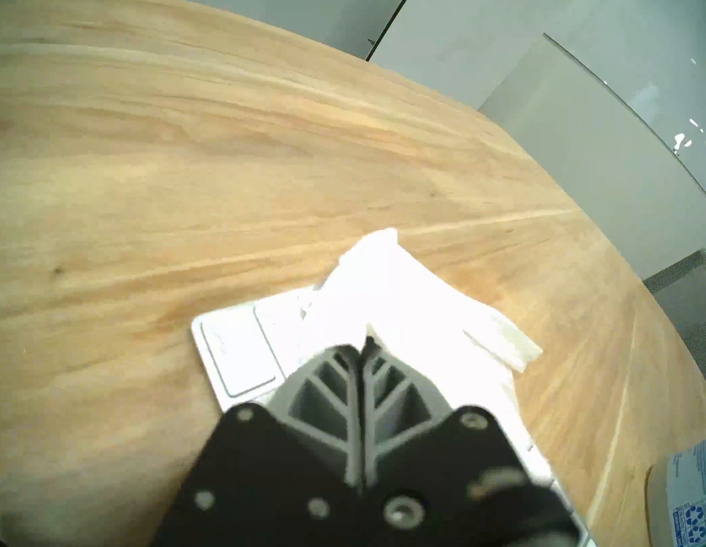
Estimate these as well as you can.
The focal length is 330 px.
> Determine whether point (465, 52) or the wipe near (402, 301) is closer to the camera.
The wipe near (402, 301)
> What is the Euclidean distance between the wipe near (402, 301) and point (526, 41)?
262.9 centimetres
> Seen from the camera, which is farther off, point (548, 303) or point (526, 41)?
Point (526, 41)
> Say the depth of point (525, 431).
14.0 centimetres
> Which is the closer of the two, point (454, 221) or point (659, 259)?
Point (454, 221)
> Estimate the real-world distance between point (659, 259) and point (525, 431).
255.1 centimetres
> Estimate the distance that separates point (435, 112) and point (465, 52).
182.4 centimetres
> Between point (454, 221) and point (548, 303), how far is it?
10.8 centimetres
